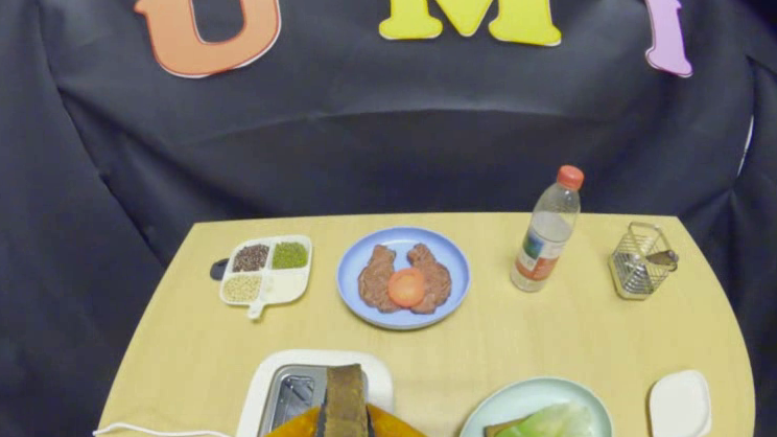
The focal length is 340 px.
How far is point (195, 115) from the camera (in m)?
0.588
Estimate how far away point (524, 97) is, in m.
0.541
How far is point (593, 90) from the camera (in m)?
0.481
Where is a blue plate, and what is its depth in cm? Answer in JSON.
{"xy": [397, 237], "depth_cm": 58.3}
